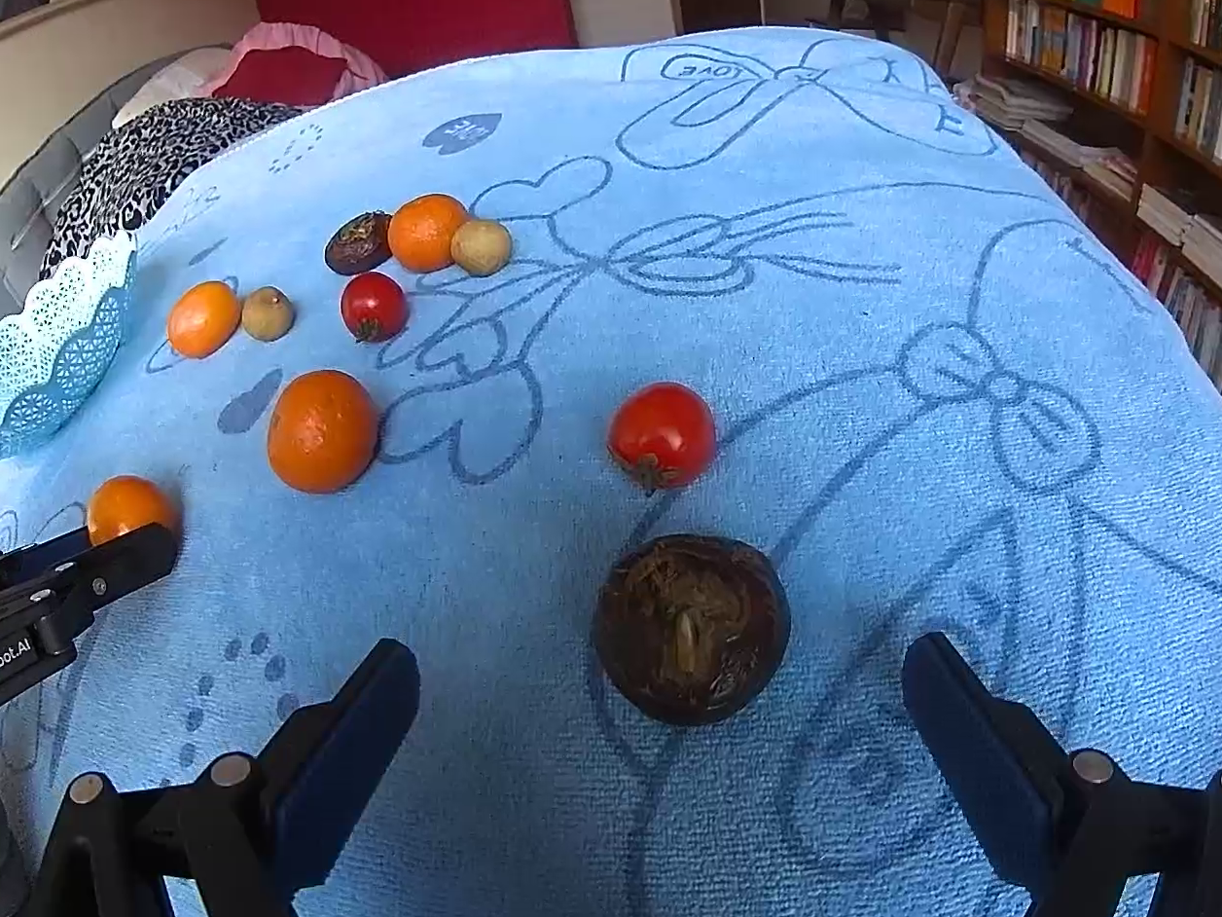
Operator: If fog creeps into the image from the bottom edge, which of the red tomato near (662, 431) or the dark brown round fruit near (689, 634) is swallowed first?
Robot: the dark brown round fruit
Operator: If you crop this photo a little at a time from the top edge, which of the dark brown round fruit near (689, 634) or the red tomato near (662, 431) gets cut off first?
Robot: the red tomato
